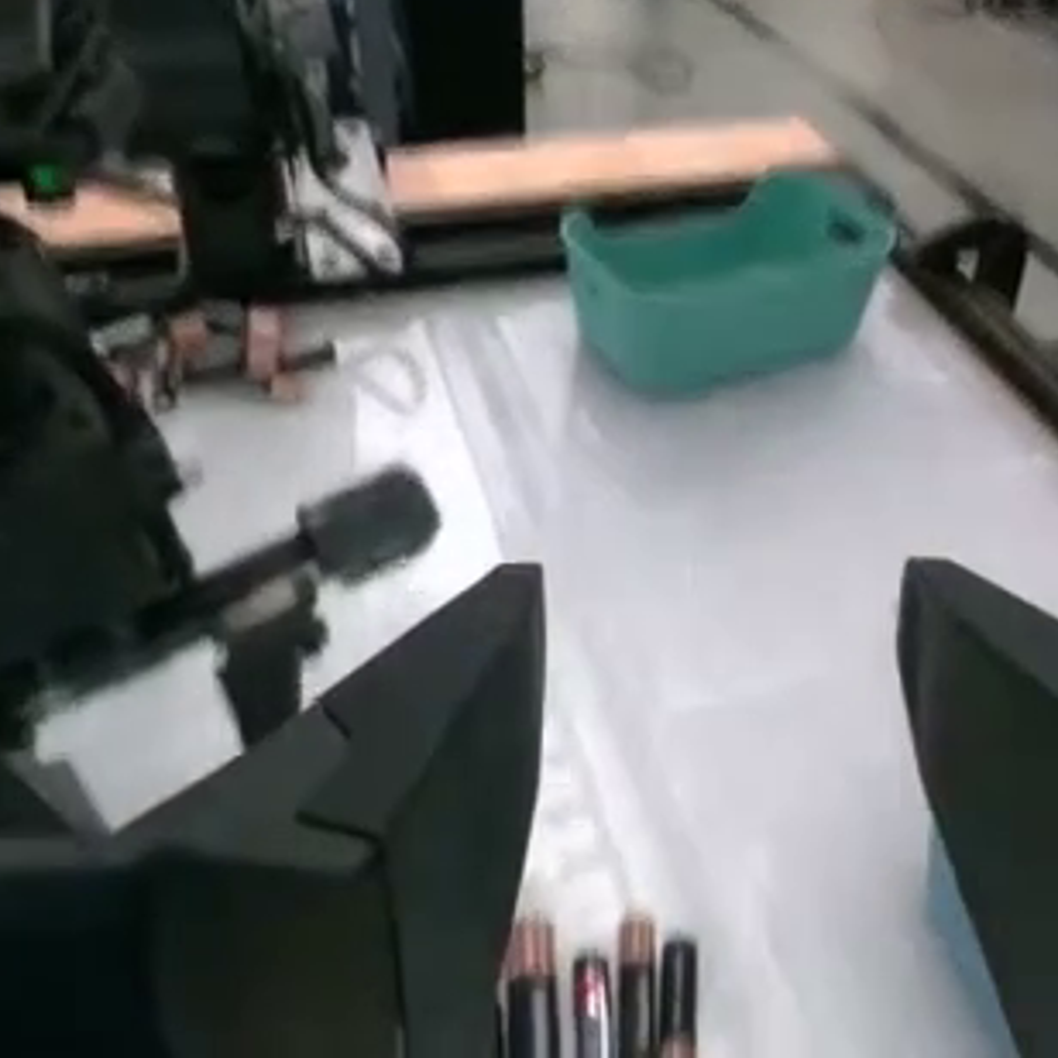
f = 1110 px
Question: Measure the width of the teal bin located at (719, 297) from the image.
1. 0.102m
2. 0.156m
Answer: 2. 0.156m

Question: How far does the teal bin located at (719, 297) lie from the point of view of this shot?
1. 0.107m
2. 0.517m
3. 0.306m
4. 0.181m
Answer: 2. 0.517m

